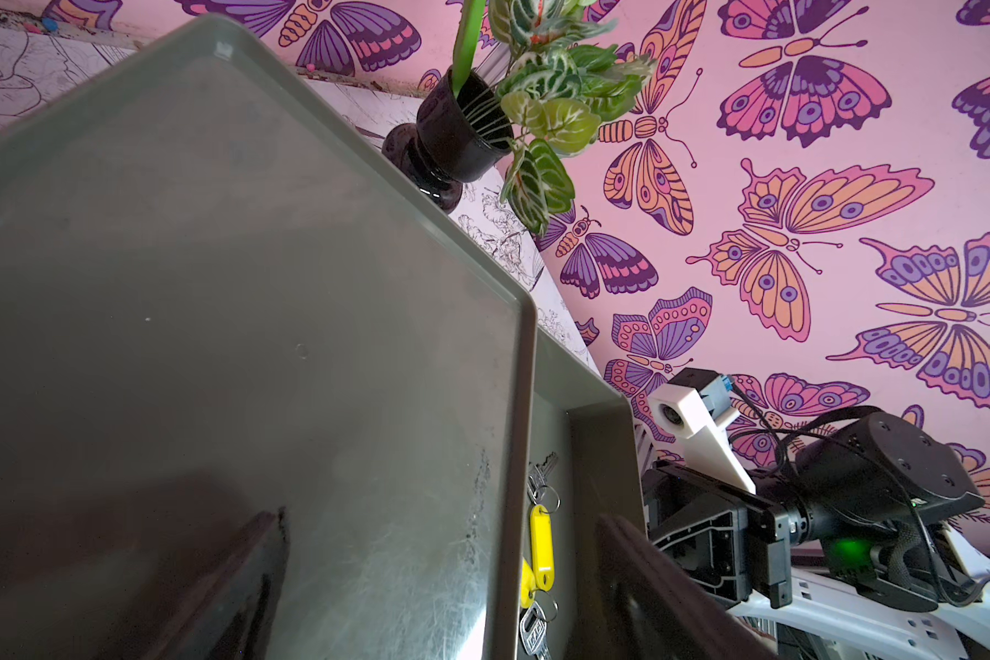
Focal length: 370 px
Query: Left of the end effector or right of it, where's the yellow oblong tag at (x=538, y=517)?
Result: right
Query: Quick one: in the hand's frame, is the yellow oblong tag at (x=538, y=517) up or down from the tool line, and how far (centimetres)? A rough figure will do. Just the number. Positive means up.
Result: -14
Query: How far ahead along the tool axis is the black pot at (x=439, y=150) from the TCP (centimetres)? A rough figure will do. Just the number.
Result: 33
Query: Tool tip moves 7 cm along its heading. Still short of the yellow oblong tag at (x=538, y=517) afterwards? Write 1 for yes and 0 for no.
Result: 1
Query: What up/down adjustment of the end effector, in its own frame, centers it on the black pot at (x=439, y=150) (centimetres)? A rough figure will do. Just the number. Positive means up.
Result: 7
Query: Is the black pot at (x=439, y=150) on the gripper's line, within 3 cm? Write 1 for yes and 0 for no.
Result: 0
